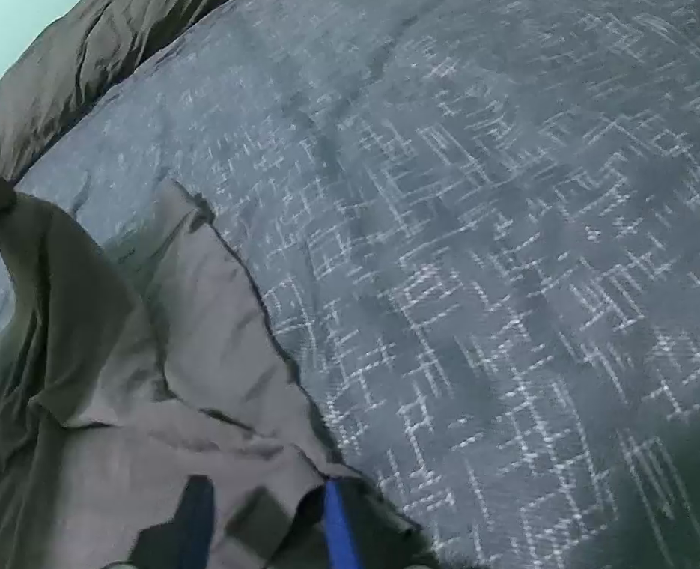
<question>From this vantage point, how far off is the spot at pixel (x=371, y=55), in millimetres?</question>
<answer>263mm</answer>
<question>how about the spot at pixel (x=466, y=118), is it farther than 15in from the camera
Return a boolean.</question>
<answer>False</answer>
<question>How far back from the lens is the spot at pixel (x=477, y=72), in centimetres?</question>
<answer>20.4cm</answer>
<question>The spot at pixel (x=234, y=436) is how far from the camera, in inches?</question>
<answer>5.6in</answer>
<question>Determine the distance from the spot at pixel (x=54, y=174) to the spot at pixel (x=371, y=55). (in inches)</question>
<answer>19.7in</answer>
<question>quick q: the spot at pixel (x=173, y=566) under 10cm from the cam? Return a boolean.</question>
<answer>True</answer>
